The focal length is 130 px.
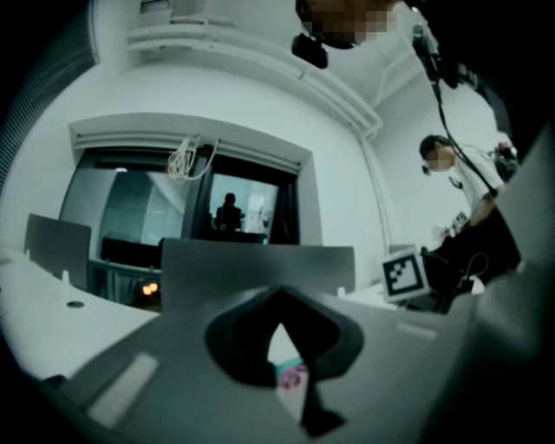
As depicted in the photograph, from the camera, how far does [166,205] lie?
775mm

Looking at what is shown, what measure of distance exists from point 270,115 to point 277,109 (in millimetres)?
163

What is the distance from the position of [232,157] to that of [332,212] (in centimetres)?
82.5

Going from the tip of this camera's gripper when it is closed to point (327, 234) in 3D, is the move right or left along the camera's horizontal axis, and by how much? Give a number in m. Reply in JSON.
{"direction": "right", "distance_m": 0.302}

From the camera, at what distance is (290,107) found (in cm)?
104.9

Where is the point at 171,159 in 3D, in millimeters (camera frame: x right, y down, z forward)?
(-651, -382, 608)

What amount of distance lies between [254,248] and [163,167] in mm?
1003

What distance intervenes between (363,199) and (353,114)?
3.985 feet

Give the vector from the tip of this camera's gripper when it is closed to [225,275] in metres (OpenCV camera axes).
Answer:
(-0.173, 0.108, 0.255)

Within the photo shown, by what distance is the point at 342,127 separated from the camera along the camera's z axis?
4.834 feet

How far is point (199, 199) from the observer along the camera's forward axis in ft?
2.478

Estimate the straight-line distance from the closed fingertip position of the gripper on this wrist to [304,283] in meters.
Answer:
0.399

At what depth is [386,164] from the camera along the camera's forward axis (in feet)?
5.033

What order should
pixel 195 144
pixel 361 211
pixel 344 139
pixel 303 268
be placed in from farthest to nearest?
pixel 344 139 → pixel 361 211 → pixel 195 144 → pixel 303 268

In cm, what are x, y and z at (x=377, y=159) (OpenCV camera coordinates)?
(151.1, -96.1, 161.5)

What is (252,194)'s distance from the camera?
1229 millimetres

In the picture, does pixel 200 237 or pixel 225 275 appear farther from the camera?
pixel 200 237

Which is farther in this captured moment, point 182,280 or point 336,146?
point 336,146

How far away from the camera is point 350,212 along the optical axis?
1.006m

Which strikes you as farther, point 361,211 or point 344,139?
point 344,139

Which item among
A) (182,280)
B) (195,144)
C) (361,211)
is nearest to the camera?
(182,280)

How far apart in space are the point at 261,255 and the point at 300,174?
0.877 m

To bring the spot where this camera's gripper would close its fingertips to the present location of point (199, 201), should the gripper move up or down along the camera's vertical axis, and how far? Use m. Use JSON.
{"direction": "up", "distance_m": 0.188}

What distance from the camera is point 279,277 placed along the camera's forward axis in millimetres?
426

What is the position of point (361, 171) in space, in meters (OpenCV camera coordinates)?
(0.973, -0.608, 1.346)

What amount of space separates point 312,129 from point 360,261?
49.81 inches

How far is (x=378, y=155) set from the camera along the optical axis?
163.8cm
